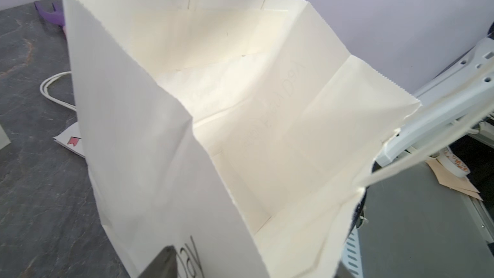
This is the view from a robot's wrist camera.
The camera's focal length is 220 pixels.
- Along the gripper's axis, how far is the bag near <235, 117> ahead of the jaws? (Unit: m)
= 0.226
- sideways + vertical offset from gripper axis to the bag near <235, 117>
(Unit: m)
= 0.008 to the left, 0.033 down
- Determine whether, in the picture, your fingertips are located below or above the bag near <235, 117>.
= below
